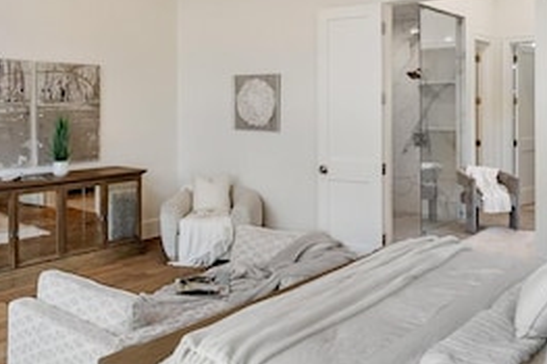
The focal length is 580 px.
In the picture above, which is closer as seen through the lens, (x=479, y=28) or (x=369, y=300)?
(x=369, y=300)

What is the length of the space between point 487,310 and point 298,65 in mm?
3600

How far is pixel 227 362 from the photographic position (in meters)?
1.68

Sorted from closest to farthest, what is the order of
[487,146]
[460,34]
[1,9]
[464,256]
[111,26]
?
1. [464,256]
2. [1,9]
3. [111,26]
4. [460,34]
5. [487,146]

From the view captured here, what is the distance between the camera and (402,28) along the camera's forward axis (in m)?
6.08

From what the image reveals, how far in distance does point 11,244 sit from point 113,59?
6.91 feet

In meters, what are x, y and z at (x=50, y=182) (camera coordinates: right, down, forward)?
(-1.85, 0.00, 4.62)

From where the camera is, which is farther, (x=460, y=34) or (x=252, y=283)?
(x=460, y=34)

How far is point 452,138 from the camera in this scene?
7.13 metres

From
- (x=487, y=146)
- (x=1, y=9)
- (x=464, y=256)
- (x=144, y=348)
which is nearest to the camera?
(x=144, y=348)

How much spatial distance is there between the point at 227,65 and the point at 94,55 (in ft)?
4.49

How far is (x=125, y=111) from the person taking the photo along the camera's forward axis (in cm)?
574

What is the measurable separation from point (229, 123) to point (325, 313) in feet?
13.3

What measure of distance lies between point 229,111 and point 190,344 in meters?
4.36

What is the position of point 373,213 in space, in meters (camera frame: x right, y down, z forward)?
(0.79, 0.22, 5.10)

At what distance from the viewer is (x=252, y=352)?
1730 mm

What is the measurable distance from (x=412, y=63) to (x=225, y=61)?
2018 mm

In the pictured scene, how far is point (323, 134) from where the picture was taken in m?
5.28

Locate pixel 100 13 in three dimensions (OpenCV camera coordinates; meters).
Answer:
(-1.71, -1.66, 5.36)

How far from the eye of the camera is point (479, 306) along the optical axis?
2328 millimetres

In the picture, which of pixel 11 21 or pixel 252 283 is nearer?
pixel 252 283

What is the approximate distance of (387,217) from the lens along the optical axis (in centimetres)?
511

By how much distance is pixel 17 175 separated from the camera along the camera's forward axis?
476cm
